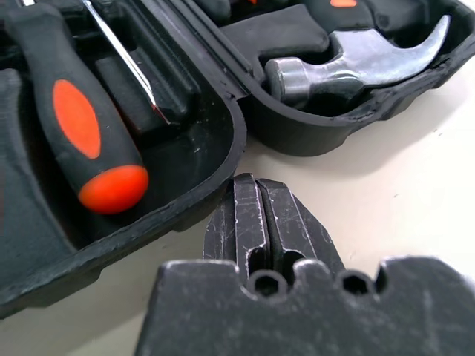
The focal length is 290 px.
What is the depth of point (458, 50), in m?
0.135
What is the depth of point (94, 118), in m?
0.096
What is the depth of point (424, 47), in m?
0.137
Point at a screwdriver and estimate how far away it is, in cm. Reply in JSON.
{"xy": [90, 140], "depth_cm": 9.2}
